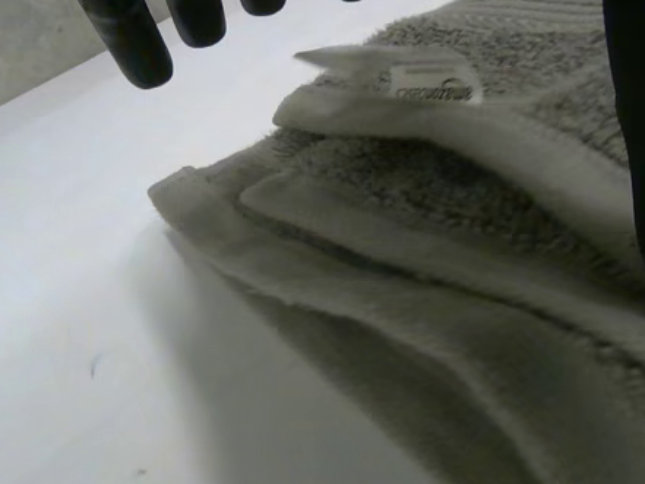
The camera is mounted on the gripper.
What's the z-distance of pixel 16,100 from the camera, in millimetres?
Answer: 577
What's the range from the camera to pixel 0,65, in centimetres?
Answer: 58.3
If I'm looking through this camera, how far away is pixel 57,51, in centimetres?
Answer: 60.2
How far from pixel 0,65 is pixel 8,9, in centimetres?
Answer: 5.4
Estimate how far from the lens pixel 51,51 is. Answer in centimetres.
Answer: 60.0
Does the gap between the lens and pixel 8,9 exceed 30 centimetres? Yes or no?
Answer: yes
